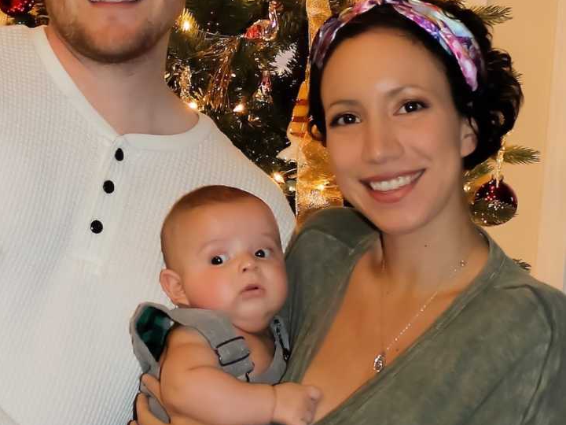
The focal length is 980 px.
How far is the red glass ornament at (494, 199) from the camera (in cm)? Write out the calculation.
Edge pixels: (493, 178), (493, 226)
True span ~ 13.0 cm
Span in pixels = 226 - 178 = 48 px
Depth = focal length * true span / span in pixels = 980 * 13.0 / 48 = 265.4 cm
